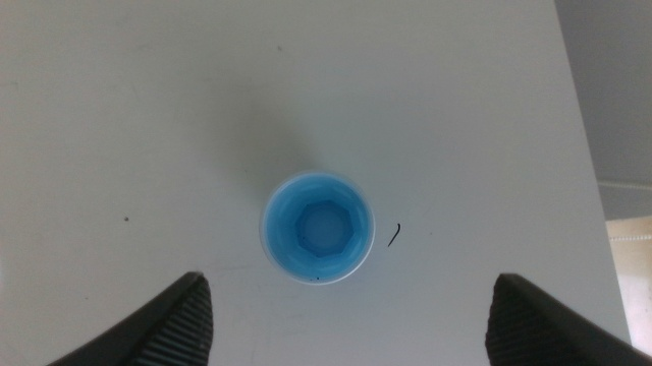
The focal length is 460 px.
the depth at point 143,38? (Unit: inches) around 15.8 inches
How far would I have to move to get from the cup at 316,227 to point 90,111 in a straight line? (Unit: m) around 0.218 metres
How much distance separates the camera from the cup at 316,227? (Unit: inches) around 14.6 inches
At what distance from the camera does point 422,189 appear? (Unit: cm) around 36.9 centimetres
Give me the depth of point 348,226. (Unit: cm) around 36.8 centimetres
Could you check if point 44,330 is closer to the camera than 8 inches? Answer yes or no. no
